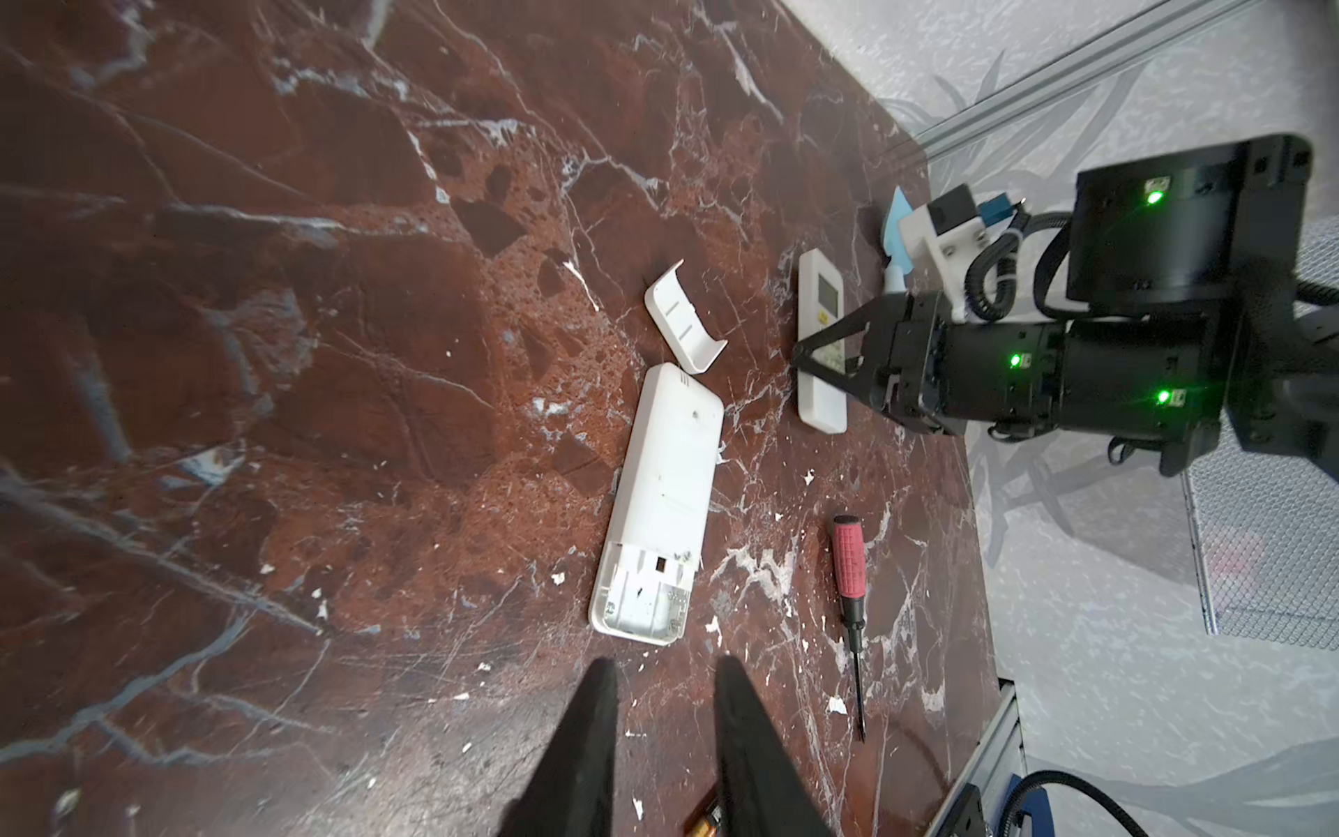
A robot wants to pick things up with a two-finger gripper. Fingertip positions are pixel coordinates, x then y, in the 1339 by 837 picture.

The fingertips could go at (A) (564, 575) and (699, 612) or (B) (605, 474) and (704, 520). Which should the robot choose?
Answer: B

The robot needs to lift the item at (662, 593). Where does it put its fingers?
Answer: [[590, 472], [713, 524]]

